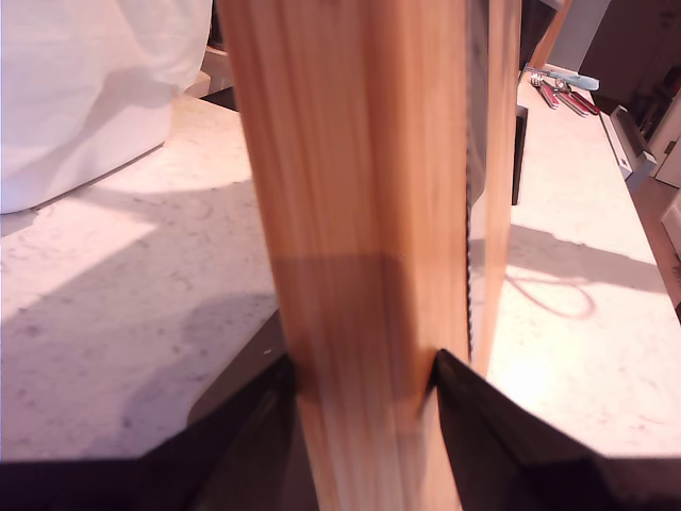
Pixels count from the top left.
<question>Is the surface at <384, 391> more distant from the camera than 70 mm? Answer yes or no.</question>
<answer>yes</answer>
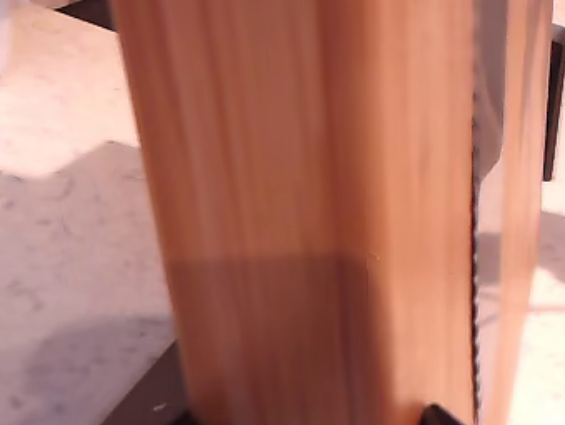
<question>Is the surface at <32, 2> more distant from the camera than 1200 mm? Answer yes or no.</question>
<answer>no</answer>
